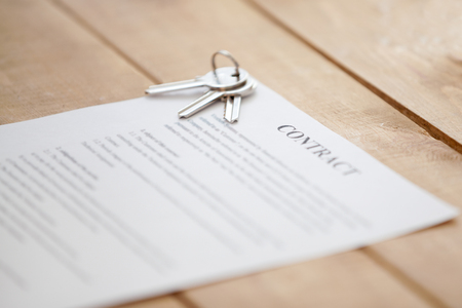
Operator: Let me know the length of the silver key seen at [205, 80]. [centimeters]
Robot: 5.5
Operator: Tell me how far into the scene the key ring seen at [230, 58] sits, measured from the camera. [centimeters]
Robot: 38.8
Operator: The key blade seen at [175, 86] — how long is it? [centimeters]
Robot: 3.2
